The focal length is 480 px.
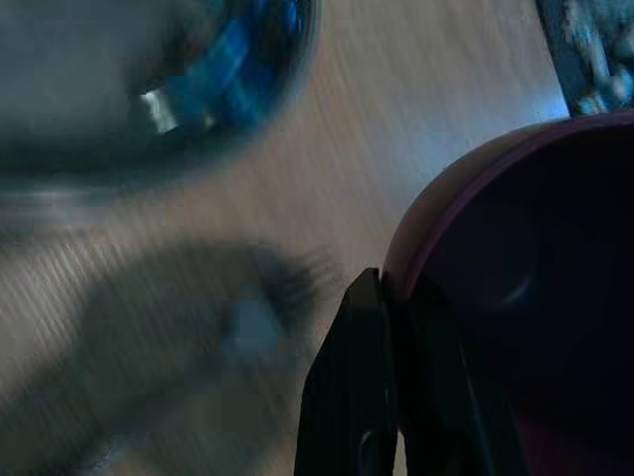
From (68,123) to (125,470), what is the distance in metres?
0.107

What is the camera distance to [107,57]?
15.4 cm

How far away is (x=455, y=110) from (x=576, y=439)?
25.8 cm

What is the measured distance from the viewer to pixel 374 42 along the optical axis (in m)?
0.285

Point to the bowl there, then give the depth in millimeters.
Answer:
[135,50], 160 millimeters

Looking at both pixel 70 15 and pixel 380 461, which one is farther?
pixel 70 15

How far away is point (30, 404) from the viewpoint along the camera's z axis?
139 millimetres

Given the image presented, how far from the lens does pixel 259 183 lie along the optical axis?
0.209 meters

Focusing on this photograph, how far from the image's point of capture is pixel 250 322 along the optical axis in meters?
0.191

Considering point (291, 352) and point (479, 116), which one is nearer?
point (291, 352)

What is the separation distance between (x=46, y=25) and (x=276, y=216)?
0.108 meters

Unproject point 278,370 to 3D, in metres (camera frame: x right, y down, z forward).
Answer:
(-0.015, 0.053, 0.193)

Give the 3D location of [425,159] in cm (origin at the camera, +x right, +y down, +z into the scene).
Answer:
(6.8, -5.0, 29.8)

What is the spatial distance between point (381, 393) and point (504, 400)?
1.8cm

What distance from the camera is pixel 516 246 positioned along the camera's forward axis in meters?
0.147

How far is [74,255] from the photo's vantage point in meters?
0.153

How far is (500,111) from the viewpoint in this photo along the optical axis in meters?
0.384

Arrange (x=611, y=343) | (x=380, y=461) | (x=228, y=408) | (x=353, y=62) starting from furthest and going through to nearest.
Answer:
(x=353, y=62)
(x=228, y=408)
(x=611, y=343)
(x=380, y=461)
